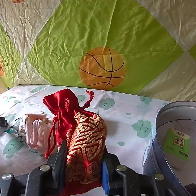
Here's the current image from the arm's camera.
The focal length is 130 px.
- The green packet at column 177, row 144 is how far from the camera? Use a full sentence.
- Measured from the camera, the green packet at column 177, row 144 is 16.1 centimetres away.
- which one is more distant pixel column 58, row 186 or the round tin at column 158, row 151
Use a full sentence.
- Of pixel column 58, row 186 and the round tin at column 158, row 151, the one with the larger depth is the round tin at column 158, row 151.
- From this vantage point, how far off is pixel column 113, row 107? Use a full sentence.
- The depth of pixel column 113, row 107 is 33.8 centimetres.
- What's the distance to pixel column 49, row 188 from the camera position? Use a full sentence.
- From the lens, pixel column 49, row 188 is about 5.7 centimetres away.
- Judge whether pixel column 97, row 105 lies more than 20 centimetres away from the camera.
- yes
